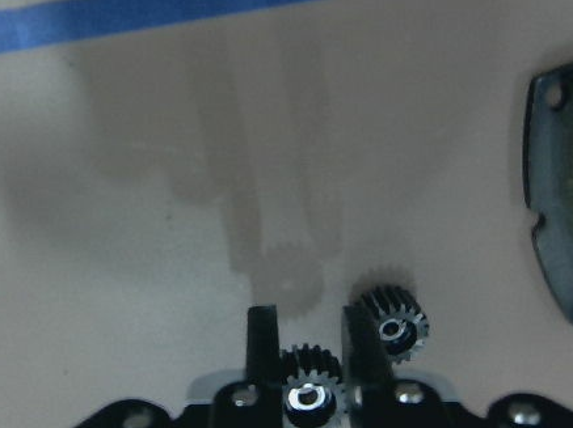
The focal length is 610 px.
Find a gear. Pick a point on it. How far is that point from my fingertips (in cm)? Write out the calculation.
Where the fingertips would meet: pixel (308, 344), depth ≈ 16.0 cm
Gear: pixel (403, 323), depth ≈ 18.1 cm
Forward = object depth - fingertip depth = 18.1 - 16.0 = 2.1 cm
Right of the fingertips ≈ 3.0 cm
Down from the fingertips ≈ 0.1 cm
Total distance = √(forward² + right² + down²) = √(2.1² + 3.0² + 0.1²) = 3.7 cm
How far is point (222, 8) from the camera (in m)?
0.149
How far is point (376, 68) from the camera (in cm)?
16.1
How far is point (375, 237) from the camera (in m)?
0.178
